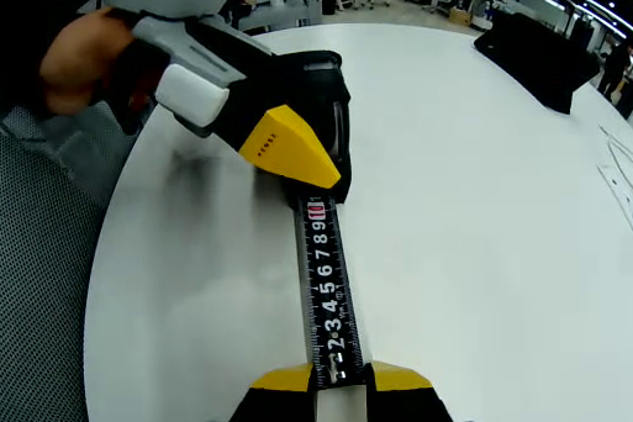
<question>Do you know how wide the black tape measure is in cm?</question>
<answer>2.2cm.</answer>
<question>I'd like the distance from the camera to the black tape measure. [cm]</question>
<answer>11.6cm.</answer>
